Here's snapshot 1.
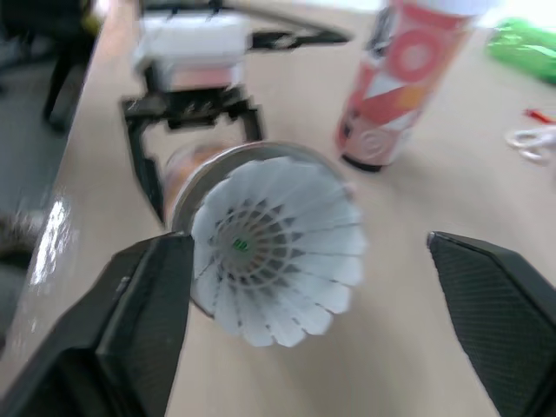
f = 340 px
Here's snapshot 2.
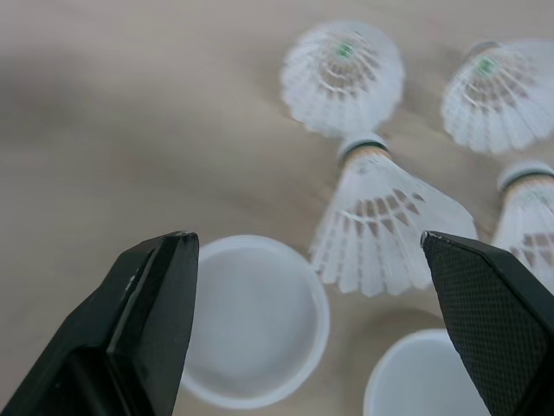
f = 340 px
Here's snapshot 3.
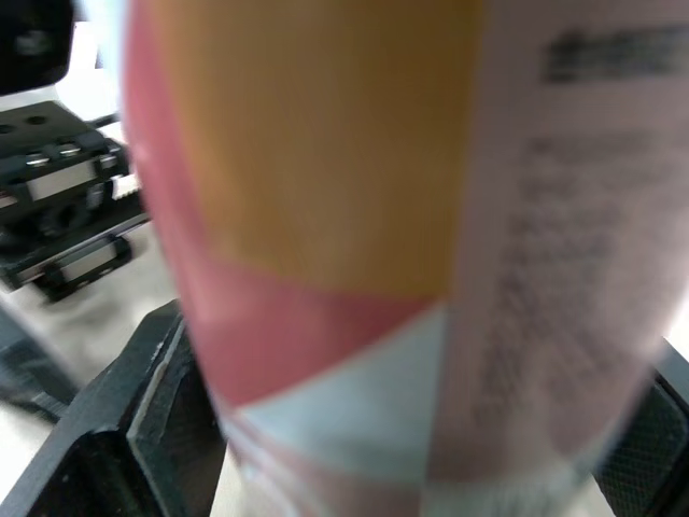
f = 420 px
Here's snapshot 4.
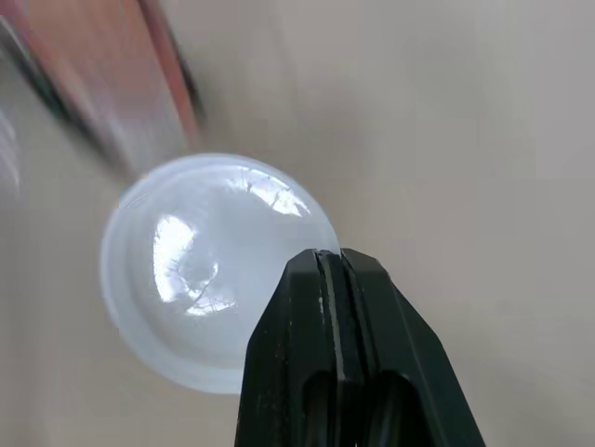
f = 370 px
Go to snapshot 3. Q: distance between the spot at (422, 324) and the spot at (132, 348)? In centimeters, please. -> 4.6 cm
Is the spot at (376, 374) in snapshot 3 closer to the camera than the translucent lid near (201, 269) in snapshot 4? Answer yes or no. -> yes
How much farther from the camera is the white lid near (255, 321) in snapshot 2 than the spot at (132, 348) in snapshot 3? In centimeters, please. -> 6.7 cm
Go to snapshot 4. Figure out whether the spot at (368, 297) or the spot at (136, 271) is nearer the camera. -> the spot at (368, 297)
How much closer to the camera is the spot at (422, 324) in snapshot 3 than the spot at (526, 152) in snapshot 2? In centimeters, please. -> 13.2 cm
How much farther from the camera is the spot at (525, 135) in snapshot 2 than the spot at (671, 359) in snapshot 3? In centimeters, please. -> 10.9 cm
